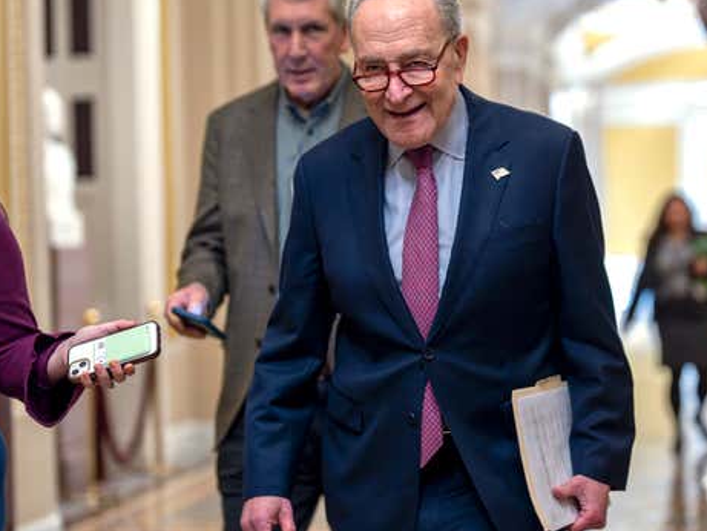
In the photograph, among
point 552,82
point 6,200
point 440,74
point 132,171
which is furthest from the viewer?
point 552,82

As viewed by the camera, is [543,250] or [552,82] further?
[552,82]

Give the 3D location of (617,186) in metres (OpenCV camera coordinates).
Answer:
(5.56, -1.66, 35.33)

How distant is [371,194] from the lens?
3.04m

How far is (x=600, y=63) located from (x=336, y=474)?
97.4 feet

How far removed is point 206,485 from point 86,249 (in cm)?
164

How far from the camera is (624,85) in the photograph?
34468 mm

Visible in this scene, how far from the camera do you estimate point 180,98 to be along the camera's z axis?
10.2m

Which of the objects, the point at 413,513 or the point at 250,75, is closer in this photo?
the point at 413,513

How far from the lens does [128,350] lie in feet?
9.00

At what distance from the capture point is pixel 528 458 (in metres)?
2.91

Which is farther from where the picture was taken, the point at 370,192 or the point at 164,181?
the point at 164,181

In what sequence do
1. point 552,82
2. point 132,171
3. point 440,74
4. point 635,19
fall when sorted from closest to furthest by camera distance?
point 440,74 → point 132,171 → point 552,82 → point 635,19

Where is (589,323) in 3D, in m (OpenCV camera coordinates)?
(0.42, 0.10, 2.97)

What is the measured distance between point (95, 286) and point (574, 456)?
7.01 metres

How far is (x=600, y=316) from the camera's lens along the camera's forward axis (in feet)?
9.75

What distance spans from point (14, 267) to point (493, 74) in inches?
737

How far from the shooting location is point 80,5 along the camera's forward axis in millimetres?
9610

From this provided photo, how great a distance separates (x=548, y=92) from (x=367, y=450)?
21.7 m

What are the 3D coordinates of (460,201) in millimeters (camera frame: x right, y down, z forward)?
(190, -113, 2983)

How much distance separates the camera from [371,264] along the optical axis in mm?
2993

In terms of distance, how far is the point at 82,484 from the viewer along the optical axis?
8.91m

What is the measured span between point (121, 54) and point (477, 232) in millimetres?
6792
